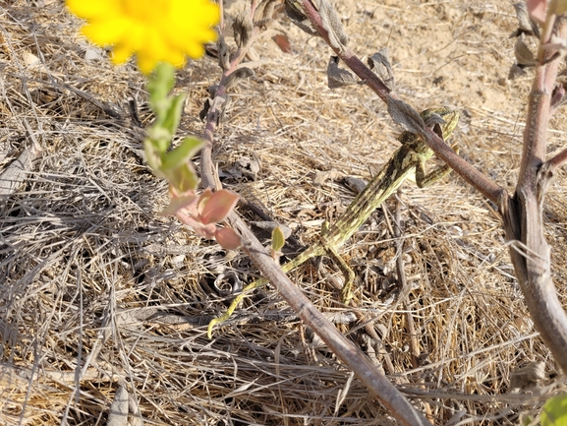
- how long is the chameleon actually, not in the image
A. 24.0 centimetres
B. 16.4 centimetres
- A. 24.0 centimetres
